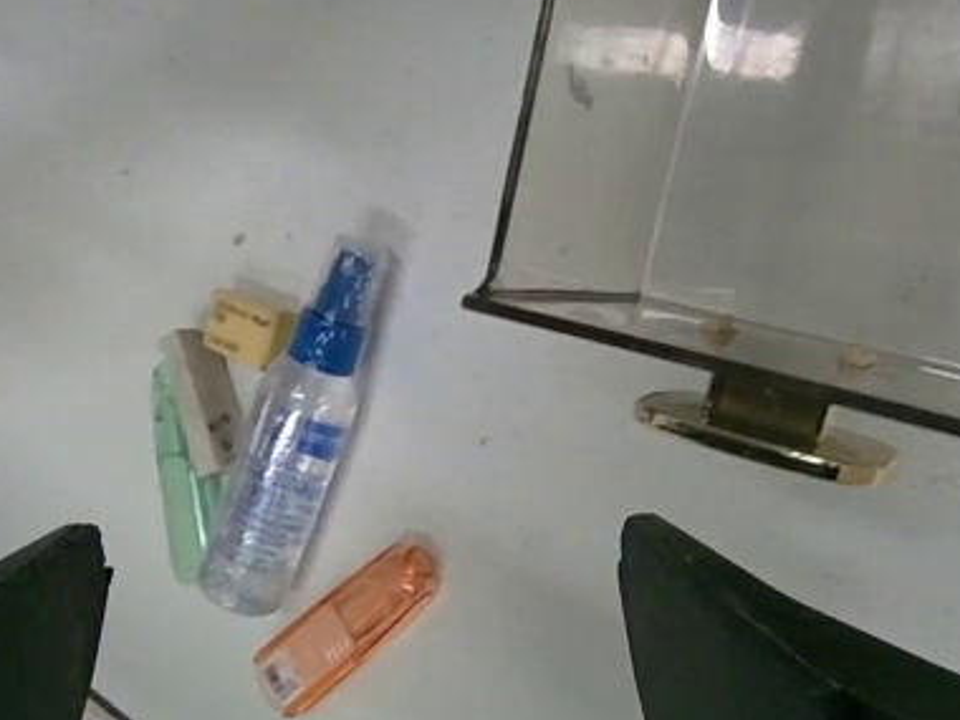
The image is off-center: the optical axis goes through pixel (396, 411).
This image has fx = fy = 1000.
**Question:** How far is the bottle from the fingertips along the camera's axes (x right, y down, z forward)? Express x, y, z in m as the signed offset from the fingertips to it.
**Answer:** (-0.028, -0.008, 0.178)

**Question:** In m, what are the coordinates of the gold handle in a camera-aligned frame (x right, y down, z forward) whose origin is the gripper's fingertip point?
**Answer:** (0.061, -0.016, 0.001)

